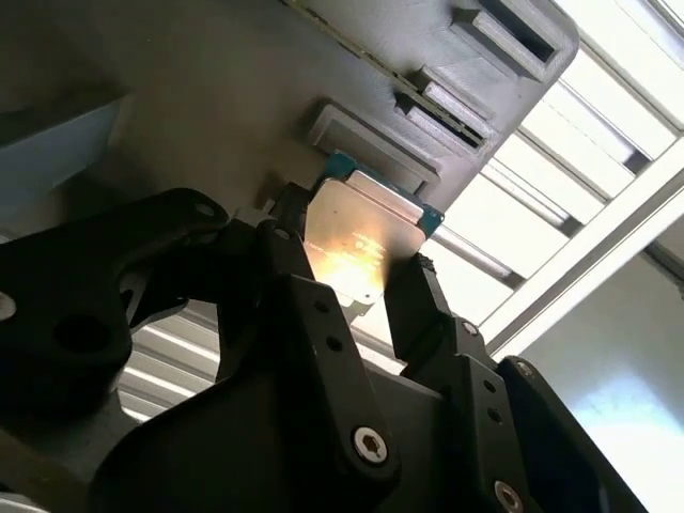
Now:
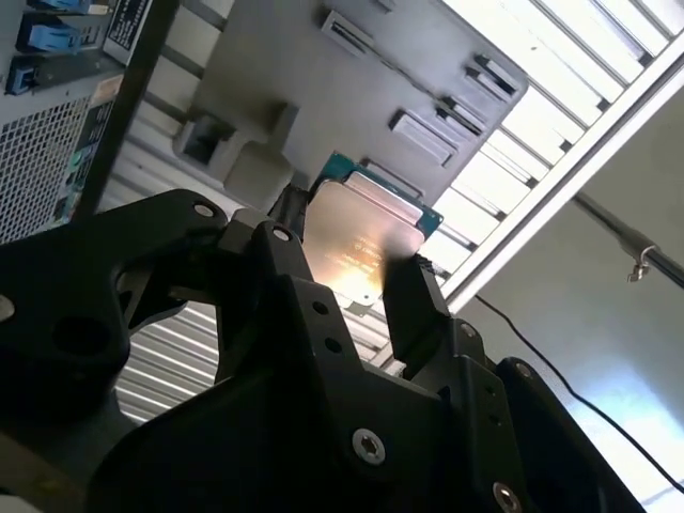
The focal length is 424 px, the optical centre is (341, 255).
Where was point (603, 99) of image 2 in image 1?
out of view
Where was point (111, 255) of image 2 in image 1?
on the gripper
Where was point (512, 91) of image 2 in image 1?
[547, 55]
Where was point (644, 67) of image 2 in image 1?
out of view
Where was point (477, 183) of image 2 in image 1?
[475, 228]
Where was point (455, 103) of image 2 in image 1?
[431, 82]
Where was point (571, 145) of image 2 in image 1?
[648, 163]
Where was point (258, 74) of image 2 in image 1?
[27, 23]
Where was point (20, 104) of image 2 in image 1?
out of view
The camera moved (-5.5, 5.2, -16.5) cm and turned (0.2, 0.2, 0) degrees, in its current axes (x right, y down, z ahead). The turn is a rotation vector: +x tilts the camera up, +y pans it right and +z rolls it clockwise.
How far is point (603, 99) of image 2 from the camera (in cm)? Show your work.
Match in image 1: out of view, so can't triangulate
Depth ≈ 34.3 cm
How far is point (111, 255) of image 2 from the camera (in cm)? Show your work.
Match in image 1: it moves with the camera, so can't triangulate
Depth ≈ 7.8 cm
